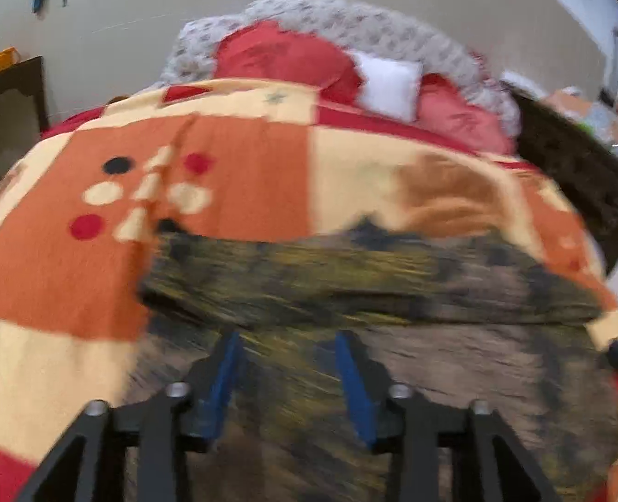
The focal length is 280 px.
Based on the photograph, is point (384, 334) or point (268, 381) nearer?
point (268, 381)

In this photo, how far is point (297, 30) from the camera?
2.292 feet

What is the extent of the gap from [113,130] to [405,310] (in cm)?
36.1

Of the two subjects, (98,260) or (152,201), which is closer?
(98,260)

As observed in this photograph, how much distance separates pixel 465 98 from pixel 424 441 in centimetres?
113.8

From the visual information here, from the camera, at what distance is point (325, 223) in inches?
9.25

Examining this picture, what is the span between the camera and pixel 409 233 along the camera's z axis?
0.239 meters

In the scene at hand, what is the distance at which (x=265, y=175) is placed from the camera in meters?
0.248

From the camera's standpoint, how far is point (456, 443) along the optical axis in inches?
2.45

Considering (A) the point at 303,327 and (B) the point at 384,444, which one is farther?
(A) the point at 303,327

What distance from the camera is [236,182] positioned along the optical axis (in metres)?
0.238

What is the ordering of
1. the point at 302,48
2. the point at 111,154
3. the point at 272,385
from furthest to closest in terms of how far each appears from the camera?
the point at 302,48 → the point at 111,154 → the point at 272,385

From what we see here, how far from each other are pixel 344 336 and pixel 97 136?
34.7 cm

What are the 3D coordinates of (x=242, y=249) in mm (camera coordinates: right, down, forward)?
(-43, -1, 180)

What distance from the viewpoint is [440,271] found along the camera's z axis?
0.193m

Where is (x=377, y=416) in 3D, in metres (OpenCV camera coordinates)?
(0.021, 0.047, 0.069)

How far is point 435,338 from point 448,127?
2.700 feet

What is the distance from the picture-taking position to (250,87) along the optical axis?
15.71 inches

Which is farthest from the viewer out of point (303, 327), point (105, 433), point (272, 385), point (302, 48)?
point (302, 48)

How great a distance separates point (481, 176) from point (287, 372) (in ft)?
1.012

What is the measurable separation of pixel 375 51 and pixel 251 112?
0.722 m

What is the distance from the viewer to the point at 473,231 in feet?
0.831

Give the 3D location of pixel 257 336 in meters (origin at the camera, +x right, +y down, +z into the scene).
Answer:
(-0.028, 0.047, 0.149)
